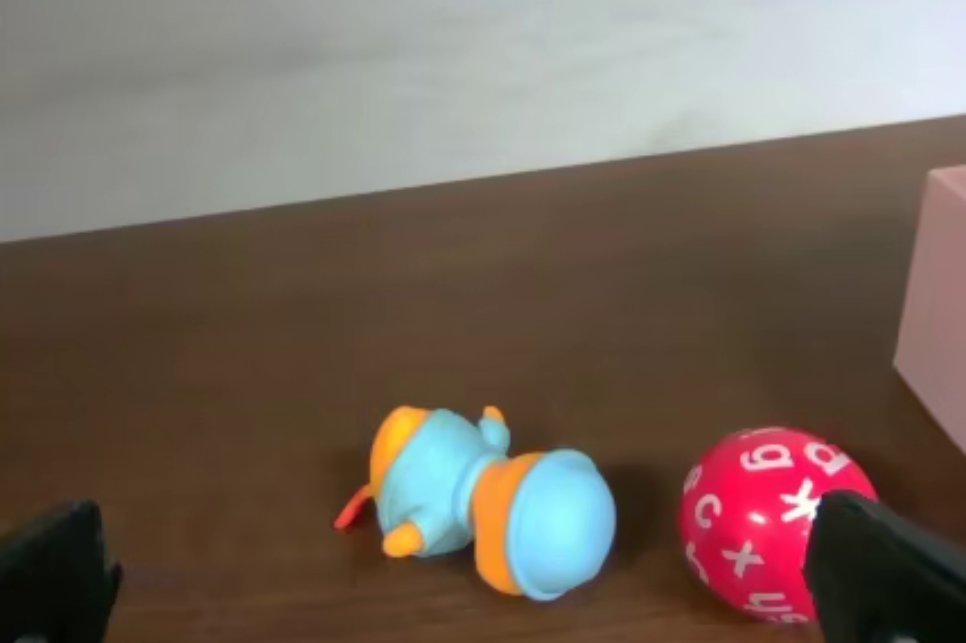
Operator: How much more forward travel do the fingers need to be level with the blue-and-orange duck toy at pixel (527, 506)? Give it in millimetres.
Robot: The blue-and-orange duck toy at pixel (527, 506): 121 mm.
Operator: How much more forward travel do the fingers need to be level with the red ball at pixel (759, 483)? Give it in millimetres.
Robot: The red ball at pixel (759, 483): 113 mm.
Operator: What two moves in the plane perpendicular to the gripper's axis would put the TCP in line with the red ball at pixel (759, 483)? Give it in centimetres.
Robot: Go 9.5 cm right and 9.3 cm down.
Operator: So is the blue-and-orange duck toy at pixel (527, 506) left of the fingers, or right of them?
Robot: My answer: right.
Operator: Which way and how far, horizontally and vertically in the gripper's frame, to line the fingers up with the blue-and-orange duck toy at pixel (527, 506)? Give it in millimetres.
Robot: Go 20 mm right and 111 mm down.
